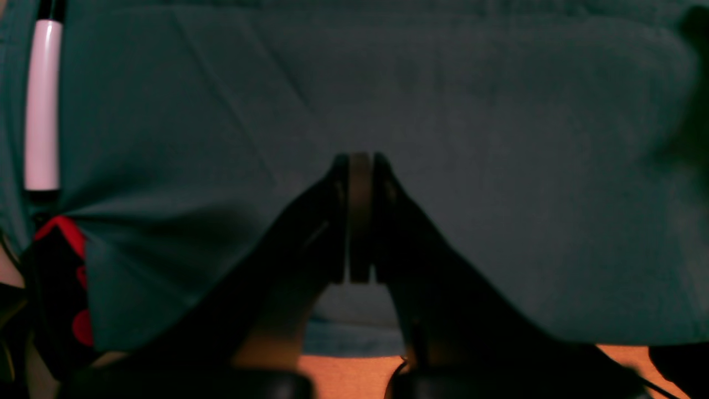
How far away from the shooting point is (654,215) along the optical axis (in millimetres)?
148

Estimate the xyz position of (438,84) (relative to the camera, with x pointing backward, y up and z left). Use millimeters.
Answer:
(-155, 61, -40)

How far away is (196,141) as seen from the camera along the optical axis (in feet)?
0.57

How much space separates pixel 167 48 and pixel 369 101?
12.0 cm

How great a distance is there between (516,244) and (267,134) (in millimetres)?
147

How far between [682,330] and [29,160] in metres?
0.37

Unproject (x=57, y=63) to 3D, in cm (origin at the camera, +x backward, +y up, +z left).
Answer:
(-16.8, 8.0, 17.3)

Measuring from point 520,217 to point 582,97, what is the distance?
65 mm

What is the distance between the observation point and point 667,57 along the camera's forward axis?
0.457 ft

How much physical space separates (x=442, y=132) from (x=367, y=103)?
0.04 m

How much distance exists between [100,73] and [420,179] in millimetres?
196

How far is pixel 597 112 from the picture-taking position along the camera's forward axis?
146 mm

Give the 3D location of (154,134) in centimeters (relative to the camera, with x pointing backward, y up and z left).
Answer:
(-17.5, 4.0, 12.0)

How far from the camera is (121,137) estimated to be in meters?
0.18

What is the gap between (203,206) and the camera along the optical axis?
17.6 centimetres

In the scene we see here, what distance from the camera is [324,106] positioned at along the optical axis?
0.533 feet

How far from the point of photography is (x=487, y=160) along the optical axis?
6.14 inches

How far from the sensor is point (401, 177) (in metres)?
0.16
